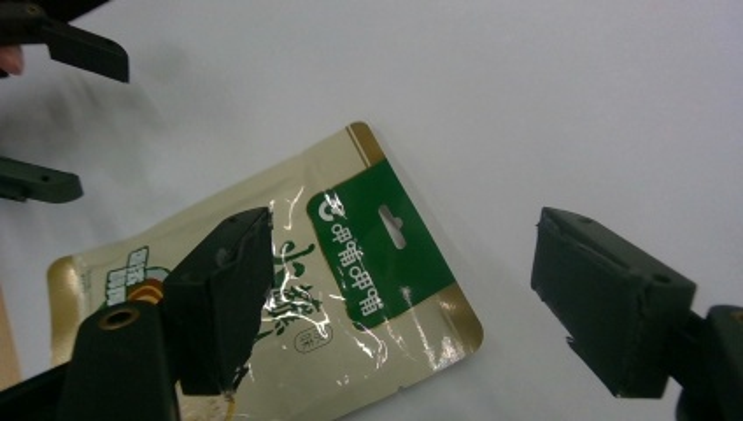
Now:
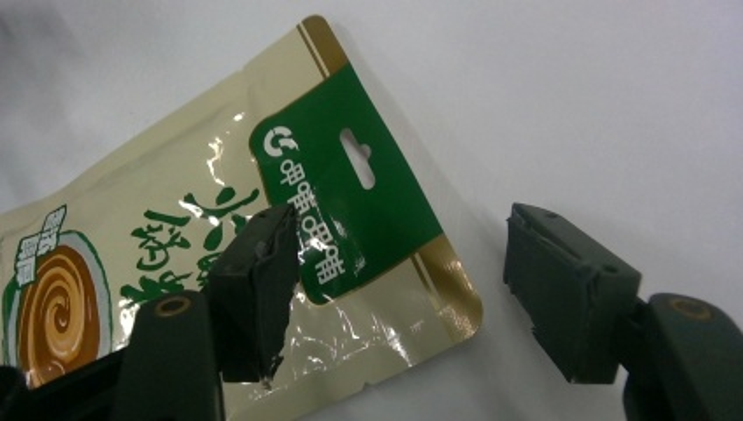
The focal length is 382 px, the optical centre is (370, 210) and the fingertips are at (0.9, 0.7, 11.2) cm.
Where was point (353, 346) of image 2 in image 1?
[387, 361]
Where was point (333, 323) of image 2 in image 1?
[372, 344]
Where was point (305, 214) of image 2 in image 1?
[352, 265]
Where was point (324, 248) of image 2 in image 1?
[366, 290]
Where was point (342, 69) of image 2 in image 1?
[380, 162]
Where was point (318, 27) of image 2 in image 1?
[362, 130]
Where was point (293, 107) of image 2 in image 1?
[341, 186]
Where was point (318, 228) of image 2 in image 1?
[361, 275]
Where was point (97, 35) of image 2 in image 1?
[177, 114]
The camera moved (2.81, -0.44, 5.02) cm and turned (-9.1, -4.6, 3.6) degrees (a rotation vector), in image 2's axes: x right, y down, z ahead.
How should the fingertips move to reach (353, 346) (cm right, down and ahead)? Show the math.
Match in image 1: (387, 361)
Lens distortion: small
Corrected for the turn = (387, 361) rotated by (9.1, 4.6, -3.6) degrees = (424, 293)
Shift in x = 424 − 353 = 71 px
Pixels from centre = 424 − 370 = 54 px
Depth = (focal length × move right − pixels from centre × move ahead) ÷ shift = (382 × 2.81 − 54 × 5.02) ÷ 71 = (1073.42 − 271.08) ÷ 71 = 802.34 ÷ 71 = 11.3 cm
Right of the camera = (x − centre x) × depth ÷ focal length = (353 − 370) × 11.3 ÷ 382 = -0.5 cm
Down from the camera = (y − centre y) × depth ÷ focal length = (346 − 210) × 11.3 ÷ 382 = 4.0 cm
Offset = (right, down, depth) − fingertips = (-0.5, 4.0, 11.3) − (0.9, 0.7, 11.2) = (-1.4, 3.3, 0.1) cm
Would the fingertips close on that exact spot? no
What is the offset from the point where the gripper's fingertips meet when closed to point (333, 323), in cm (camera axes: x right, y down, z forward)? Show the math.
Match in image 1: (372, 344)
Lens distortion: small
Corrected for the turn = (372, 344) rotated by (9.1, 4.6, -3.6) degrees = (408, 278)
Shift in x = 408 − 333 = 75 px
Pixels from centre = 408 − 370 = 38 px
Depth = (focal length × move right − pixels from centre × move ahead) ÷ shift = (382 × 2.81 − 38 × 5.02) ÷ 75 = (1073.42 − 190.76) ÷ 75 = 882.66 ÷ 75 = 11.8 cm
Right of the camera = (x − centre x) × depth ÷ focal length = (333 − 370) × 11.8 ÷ 382 = -1.1 cm
Down from the camera = (y − centre y) × depth ÷ focal length = (323 − 210) × 11.8 ÷ 382 = 3.5 cm
Offset = (right, down, depth) − fingertips = (-1.1, 3.5, 11.8) − (0.9, 0.7, 11.2) = (-2.0, 2.8, 0.6) cm
Would the fingertips close on that exact spot? no
